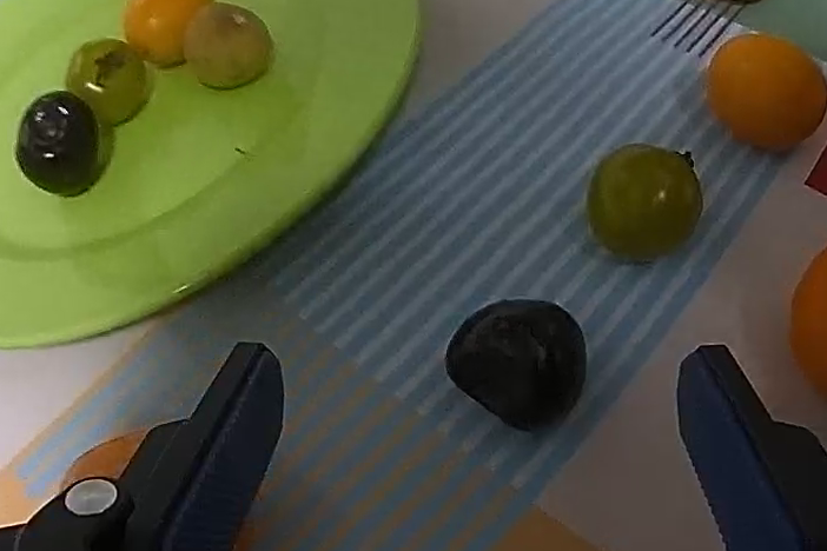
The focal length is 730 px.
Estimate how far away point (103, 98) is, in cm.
20.8
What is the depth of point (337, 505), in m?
0.139
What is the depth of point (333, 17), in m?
0.238
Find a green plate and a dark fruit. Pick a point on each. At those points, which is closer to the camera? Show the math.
Green plate: pixel (324, 125), depth ≈ 19.7 cm
Dark fruit: pixel (518, 360), depth ≈ 13.6 cm
Depths: 13.6 < 19.7
Answer: dark fruit
